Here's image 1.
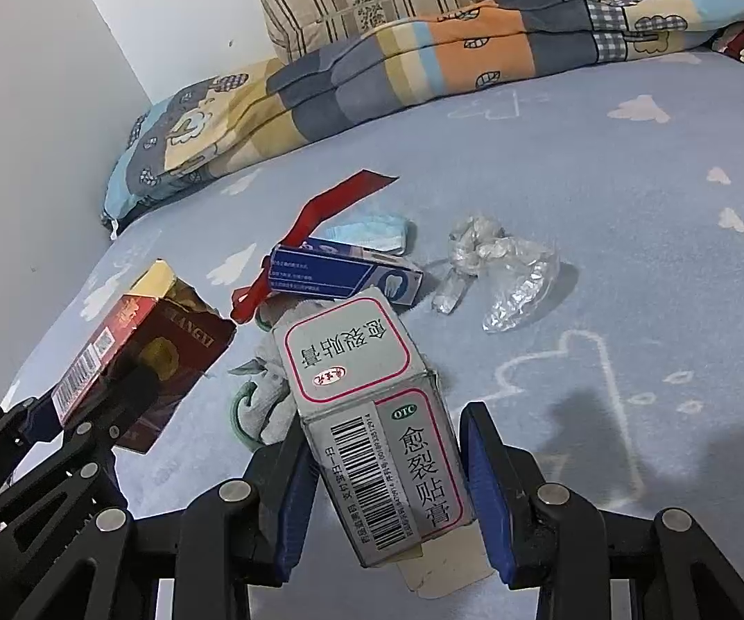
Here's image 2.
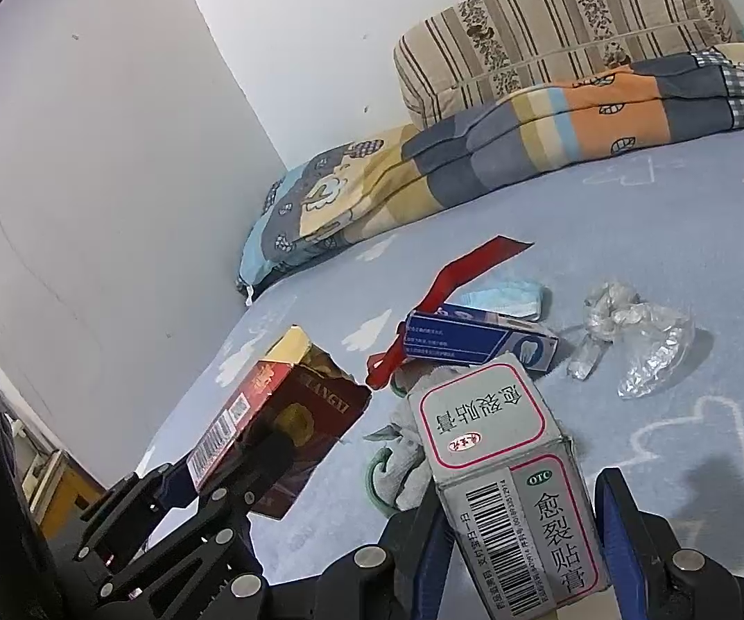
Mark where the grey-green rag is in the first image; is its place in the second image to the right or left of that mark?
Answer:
Right.
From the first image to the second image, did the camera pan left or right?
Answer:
Left.
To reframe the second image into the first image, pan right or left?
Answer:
Right.
